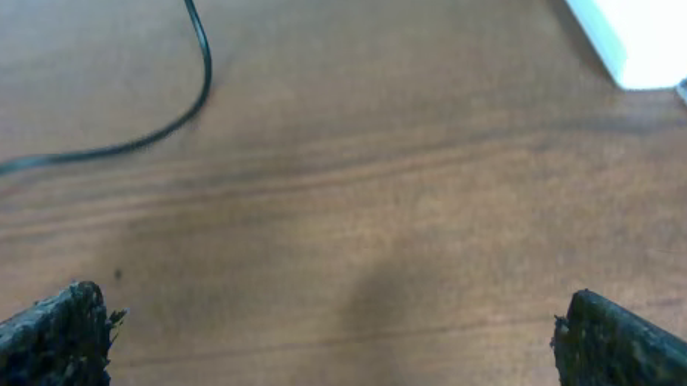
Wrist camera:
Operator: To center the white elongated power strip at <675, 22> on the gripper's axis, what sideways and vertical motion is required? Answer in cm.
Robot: right: 15.0, up: 2.8
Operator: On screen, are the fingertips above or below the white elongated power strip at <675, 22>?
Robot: below
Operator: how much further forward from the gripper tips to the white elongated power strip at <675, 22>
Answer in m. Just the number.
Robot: 0.143
